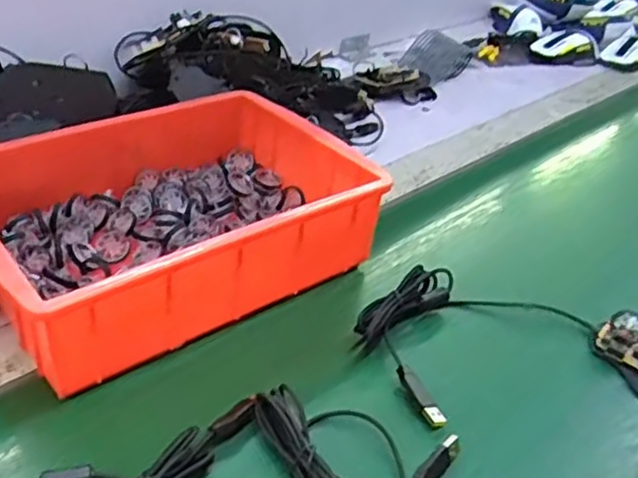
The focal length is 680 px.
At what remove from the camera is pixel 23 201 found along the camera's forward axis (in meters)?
0.521

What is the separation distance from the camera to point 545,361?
20.60 inches

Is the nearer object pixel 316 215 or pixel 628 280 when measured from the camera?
pixel 316 215

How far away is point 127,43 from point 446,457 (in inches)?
20.32

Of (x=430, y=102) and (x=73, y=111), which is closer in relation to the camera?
(x=73, y=111)

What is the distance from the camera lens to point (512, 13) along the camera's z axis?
46.59 inches

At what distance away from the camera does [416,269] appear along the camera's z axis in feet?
1.770

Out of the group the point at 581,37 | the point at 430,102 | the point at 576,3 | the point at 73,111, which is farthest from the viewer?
the point at 576,3

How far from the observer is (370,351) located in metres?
0.491

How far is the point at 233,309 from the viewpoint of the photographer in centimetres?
47.9

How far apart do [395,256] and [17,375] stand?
1.042ft

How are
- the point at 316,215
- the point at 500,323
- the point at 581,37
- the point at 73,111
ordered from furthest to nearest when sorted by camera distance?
the point at 581,37, the point at 73,111, the point at 500,323, the point at 316,215

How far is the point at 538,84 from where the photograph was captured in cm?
94.0

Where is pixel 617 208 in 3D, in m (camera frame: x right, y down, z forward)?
(0.597, -0.060, 1.392)

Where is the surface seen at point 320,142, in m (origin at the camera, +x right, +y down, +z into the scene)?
(0.001, -0.081, 0.570)

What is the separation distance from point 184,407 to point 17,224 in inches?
8.06

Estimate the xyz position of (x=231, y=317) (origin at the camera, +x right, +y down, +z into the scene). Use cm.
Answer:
(-6.2, 5.6, 48.1)

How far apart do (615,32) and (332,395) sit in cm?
91.5

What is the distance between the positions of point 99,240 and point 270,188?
159mm

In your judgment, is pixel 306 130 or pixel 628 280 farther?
pixel 628 280

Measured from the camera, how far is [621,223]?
1.366 metres

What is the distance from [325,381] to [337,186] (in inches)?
6.73

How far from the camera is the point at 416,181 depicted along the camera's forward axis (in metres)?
0.704
